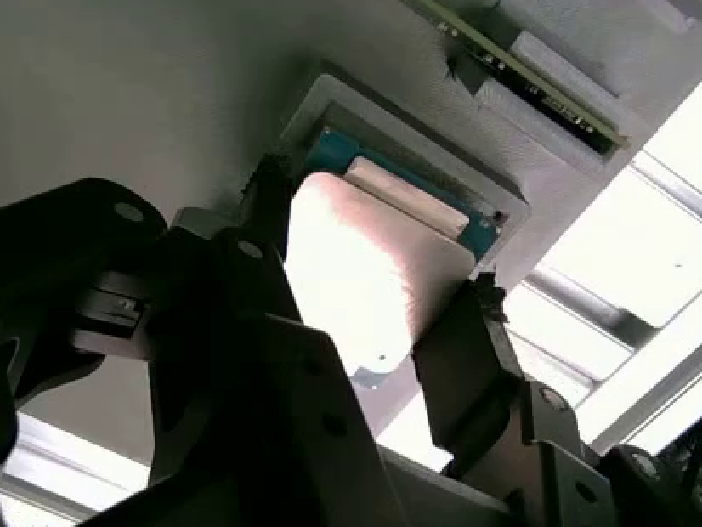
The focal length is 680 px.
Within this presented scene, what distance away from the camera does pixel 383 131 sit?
14.8cm

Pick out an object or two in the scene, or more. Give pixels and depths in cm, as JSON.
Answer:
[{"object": "cpu", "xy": [362, 283], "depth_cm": 14.6}]

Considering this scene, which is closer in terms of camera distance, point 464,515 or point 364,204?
point 464,515

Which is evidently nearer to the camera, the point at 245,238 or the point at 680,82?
the point at 245,238

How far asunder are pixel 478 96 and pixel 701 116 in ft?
0.23

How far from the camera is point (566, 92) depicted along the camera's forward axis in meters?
0.14

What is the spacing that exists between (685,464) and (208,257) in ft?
3.78

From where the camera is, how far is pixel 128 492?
22.5cm

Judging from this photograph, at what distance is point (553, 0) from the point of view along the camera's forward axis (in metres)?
0.15

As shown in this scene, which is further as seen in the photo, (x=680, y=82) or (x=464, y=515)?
(x=680, y=82)

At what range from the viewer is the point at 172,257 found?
107 millimetres

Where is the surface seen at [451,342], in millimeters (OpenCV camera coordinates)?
(21, 17, 145)

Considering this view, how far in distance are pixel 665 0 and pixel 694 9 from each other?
0.036 feet

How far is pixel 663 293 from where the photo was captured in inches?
7.56

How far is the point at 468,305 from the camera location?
14.5 centimetres

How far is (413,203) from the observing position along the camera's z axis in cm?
14.1

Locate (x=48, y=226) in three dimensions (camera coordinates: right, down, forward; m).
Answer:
(-0.043, -0.005, 0.094)

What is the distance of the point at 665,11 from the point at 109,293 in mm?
127
